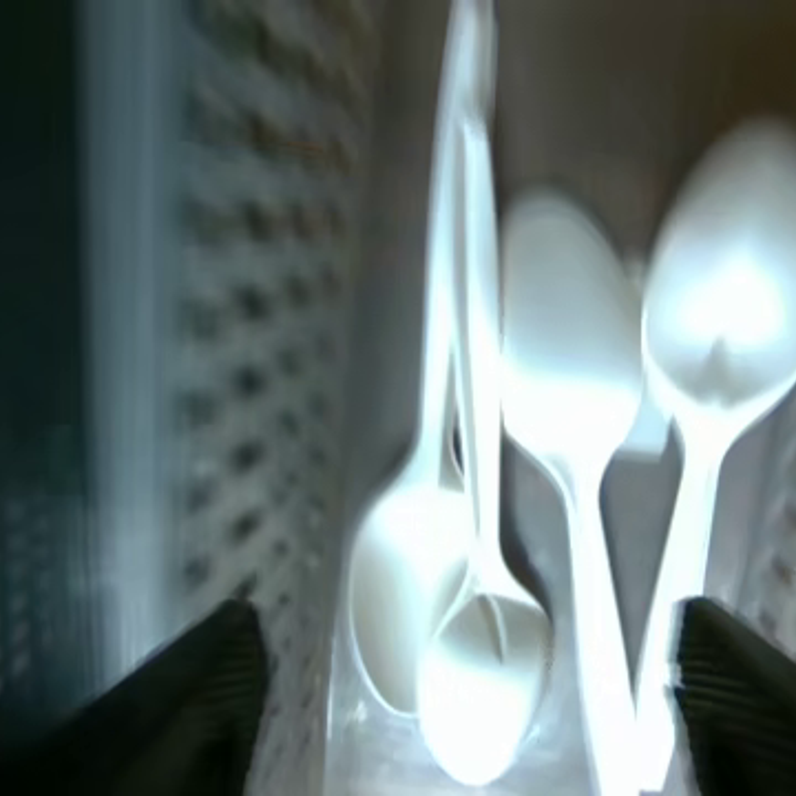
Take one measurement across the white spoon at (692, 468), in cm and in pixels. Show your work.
Physical size: about 14.1 cm
Edge pixels: (637, 678), (782, 127)
Apparent size = sqrt((782 - 637)^2 + (678 - 127)^2) = 570 px
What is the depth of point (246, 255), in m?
0.12
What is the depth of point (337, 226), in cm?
16.0
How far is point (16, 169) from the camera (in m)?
0.18
